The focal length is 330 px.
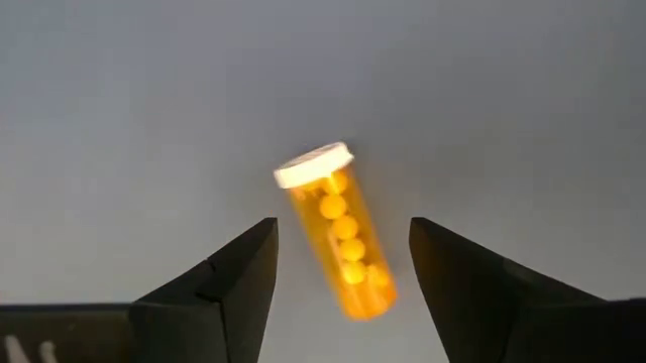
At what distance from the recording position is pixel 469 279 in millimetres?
74

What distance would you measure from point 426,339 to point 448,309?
64mm

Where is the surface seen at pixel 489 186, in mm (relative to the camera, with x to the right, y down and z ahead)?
(62, 2, 120)

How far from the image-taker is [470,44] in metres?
0.11

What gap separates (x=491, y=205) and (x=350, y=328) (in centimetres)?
7.7

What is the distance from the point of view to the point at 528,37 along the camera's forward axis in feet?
0.35

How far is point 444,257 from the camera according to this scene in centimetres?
8.4

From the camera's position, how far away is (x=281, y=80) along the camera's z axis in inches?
4.95

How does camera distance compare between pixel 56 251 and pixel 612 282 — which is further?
pixel 56 251

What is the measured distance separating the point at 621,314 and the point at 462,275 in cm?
3.5

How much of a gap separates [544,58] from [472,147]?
36 millimetres

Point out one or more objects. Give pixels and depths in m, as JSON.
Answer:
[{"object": "orange bottle", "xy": [338, 231], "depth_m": 0.117}]

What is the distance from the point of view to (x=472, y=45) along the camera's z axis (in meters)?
0.11

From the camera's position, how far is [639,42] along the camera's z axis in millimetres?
103

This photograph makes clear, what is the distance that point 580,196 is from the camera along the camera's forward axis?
115 millimetres

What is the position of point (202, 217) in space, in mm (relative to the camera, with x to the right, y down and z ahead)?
(-52, 17, 143)

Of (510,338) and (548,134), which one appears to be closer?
(510,338)

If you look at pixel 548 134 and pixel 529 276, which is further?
pixel 548 134
